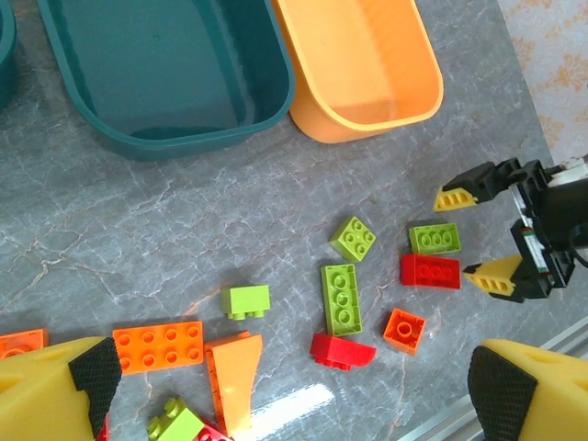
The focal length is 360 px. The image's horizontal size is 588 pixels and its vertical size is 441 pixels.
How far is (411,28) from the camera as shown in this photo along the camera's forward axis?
14.89 inches

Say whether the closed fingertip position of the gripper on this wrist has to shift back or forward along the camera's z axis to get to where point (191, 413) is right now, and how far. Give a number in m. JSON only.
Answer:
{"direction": "forward", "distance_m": 0.153}

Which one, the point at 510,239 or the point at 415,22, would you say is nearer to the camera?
the point at 415,22

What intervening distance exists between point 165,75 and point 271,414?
0.303m

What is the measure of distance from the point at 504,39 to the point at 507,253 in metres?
0.339

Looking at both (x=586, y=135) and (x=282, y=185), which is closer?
(x=282, y=185)

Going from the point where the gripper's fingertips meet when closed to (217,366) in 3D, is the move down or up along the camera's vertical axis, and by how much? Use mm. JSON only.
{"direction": "down", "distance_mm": 69}

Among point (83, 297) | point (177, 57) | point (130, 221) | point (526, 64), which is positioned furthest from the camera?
point (526, 64)

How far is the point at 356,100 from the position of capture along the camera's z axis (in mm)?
396

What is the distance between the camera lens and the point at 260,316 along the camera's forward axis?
0.928 feet

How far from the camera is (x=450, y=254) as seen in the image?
0.417 meters

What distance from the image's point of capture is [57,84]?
0.914 feet

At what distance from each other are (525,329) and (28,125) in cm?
56.2

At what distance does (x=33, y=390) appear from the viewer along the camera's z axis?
0.064m

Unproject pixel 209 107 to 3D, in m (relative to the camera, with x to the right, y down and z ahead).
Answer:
(-0.072, -0.102, 0.323)

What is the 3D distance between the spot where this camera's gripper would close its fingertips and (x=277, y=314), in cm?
23.0

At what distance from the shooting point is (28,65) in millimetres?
273

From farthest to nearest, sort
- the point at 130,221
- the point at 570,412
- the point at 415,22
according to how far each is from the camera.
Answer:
1. the point at 415,22
2. the point at 130,221
3. the point at 570,412

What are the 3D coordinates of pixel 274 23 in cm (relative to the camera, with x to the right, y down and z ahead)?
(-1.2, -16.1, 29.3)

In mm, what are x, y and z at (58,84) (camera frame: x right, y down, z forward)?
(-180, -106, 279)

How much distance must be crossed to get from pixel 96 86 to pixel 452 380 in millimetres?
442

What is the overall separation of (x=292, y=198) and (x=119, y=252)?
0.157 m

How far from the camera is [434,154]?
0.438 metres

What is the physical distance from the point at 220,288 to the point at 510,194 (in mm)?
413

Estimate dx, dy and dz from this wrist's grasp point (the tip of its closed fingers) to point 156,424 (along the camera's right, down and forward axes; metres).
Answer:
(-0.093, 0.106, 0.155)

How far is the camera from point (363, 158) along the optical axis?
1.282 ft

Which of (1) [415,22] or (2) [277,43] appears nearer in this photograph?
(2) [277,43]
